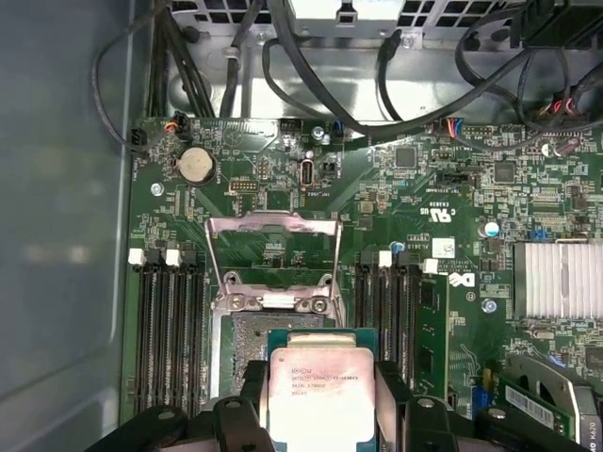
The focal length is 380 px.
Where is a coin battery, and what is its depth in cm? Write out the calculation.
Position in the image: (196, 165)
Endpoints: (182, 151), (210, 179)
Size in pixels = √((210 - 182)² + (179 - 151)²) = 40 px
Actual size ≈ 2.3 cm
Distance from the camera = focal length × actual size / size in pixels = 380 × 2.3 / 40 = 21.8 cm
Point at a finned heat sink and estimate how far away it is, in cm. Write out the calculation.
Position in the image: (561, 279)
Endpoints: (558, 243), (558, 317)
Size in pixels = 317 - 243 = 74 px
Actual size ≈ 4.1 cm
Distance from the camera = focal length × actual size / size in pixels = 380 × 4.1 / 74 = 21.1 cm
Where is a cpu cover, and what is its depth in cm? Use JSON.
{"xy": [268, 220], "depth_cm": 21.7}
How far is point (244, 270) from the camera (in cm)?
21.7
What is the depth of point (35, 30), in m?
0.143
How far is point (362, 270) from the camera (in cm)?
21.3
